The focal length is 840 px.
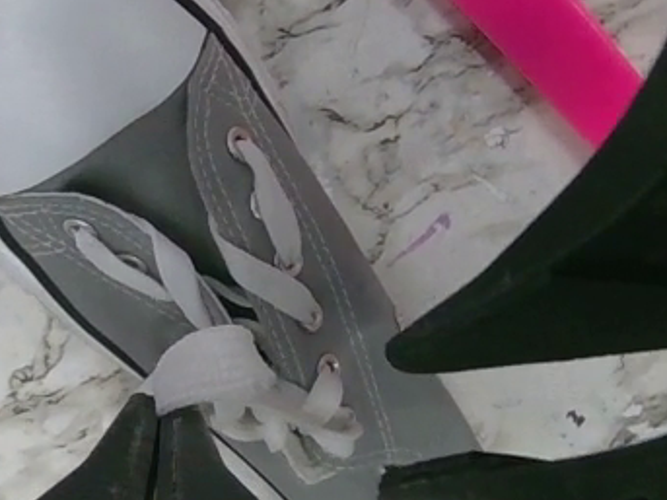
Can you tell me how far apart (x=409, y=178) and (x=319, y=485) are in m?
0.105

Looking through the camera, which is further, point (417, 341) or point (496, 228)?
point (496, 228)

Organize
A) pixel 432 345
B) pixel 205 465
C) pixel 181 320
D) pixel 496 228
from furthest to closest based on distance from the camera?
pixel 496 228 → pixel 181 320 → pixel 432 345 → pixel 205 465

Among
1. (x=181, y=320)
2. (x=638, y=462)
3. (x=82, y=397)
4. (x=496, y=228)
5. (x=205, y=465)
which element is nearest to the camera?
(x=205, y=465)

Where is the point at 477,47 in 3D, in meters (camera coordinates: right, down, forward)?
(0.044, -0.064, 0.284)

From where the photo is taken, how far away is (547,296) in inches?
6.44

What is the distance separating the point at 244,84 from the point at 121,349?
82mm

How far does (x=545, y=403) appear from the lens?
0.337 meters

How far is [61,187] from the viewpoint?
20.5 centimetres

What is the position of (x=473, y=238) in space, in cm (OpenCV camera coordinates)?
(4.7, -0.4, 30.4)

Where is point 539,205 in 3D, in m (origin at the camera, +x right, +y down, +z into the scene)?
(0.070, -0.015, 0.310)

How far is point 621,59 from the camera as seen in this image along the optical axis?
0.919 feet

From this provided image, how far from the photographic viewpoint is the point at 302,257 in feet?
0.746

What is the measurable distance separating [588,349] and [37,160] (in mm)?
134

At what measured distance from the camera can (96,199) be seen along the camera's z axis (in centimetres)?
20.7

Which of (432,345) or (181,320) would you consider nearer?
(432,345)

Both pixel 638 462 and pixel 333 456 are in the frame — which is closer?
pixel 638 462

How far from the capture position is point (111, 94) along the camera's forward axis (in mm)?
203

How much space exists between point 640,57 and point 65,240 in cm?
20.6

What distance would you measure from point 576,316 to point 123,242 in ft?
0.357

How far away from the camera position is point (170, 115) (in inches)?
8.25

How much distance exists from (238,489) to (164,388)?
40mm

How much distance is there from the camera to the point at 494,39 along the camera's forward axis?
274mm
